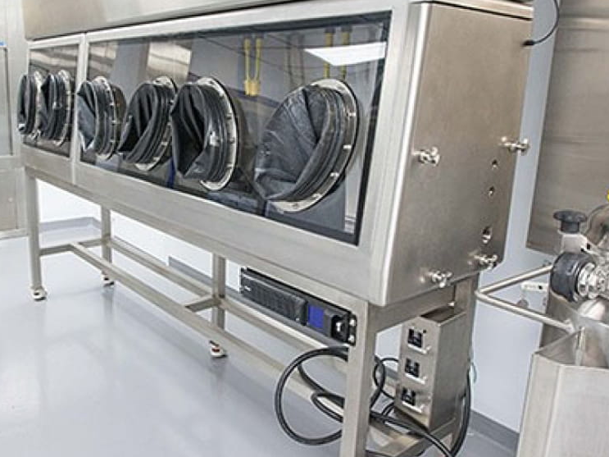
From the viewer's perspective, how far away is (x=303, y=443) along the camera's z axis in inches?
83.1

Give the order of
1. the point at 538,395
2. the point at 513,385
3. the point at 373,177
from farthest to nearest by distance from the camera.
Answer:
the point at 513,385
the point at 373,177
the point at 538,395

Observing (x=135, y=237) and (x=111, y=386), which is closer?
(x=111, y=386)

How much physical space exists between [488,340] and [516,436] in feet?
1.29

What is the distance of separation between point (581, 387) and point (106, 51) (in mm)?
2329

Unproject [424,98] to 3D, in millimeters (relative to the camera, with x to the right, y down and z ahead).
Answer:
(266, -293, 1417)

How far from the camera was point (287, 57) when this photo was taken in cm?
175

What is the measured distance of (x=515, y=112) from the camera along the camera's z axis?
1729 millimetres

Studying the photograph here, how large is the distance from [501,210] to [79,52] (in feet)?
6.80

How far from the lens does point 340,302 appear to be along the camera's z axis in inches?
64.1

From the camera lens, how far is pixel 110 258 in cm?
391

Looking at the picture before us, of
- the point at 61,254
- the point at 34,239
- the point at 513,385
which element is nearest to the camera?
the point at 513,385

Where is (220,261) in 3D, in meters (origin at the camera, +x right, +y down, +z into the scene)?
(-0.44, 0.17, 3.10)

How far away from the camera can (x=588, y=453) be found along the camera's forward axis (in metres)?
1.05

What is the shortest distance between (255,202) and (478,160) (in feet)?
2.12

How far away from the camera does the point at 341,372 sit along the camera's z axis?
2.18m

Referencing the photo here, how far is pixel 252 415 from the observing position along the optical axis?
8.52 feet

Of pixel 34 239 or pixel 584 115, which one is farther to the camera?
pixel 34 239

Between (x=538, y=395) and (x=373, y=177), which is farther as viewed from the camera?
(x=373, y=177)

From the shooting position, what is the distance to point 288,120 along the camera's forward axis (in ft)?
5.43

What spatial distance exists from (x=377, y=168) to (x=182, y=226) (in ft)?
3.09

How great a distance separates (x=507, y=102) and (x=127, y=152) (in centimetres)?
144

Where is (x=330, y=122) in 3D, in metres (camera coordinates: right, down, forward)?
(0.06, -0.26, 1.53)
